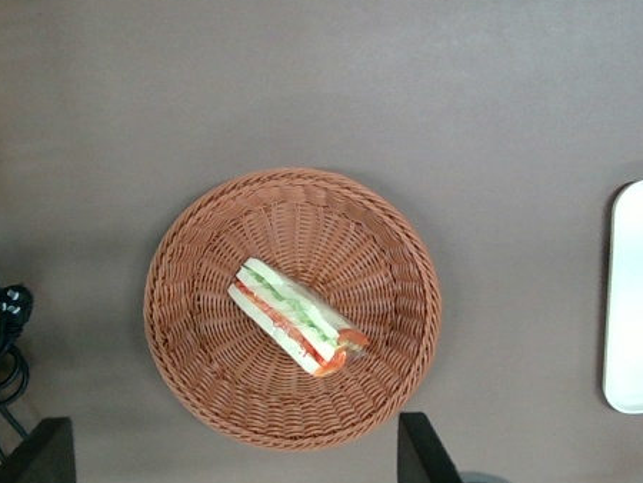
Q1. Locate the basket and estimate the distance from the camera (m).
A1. (x=192, y=360), 0.580 meters

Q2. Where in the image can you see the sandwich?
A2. (x=293, y=317)

